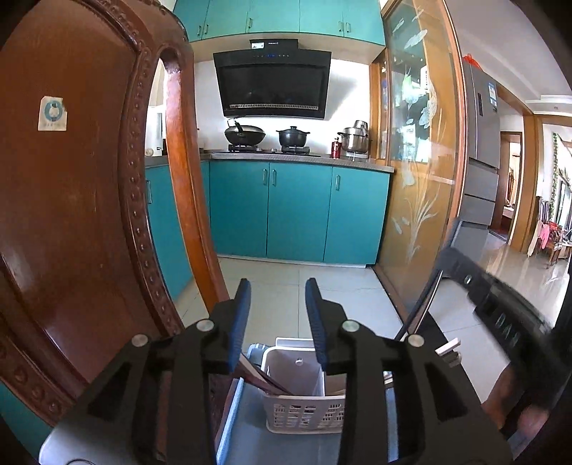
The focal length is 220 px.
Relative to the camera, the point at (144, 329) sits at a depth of 14 cm.
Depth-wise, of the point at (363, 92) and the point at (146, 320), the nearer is the point at (146, 320).
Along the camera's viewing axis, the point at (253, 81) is 149 cm out.
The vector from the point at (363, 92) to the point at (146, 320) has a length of 227 cm.
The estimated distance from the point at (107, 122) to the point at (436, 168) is 122 cm.
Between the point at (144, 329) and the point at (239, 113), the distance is 196 cm.
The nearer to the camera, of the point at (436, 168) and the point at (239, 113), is the point at (436, 168).
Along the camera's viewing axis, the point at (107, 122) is 11 cm out.
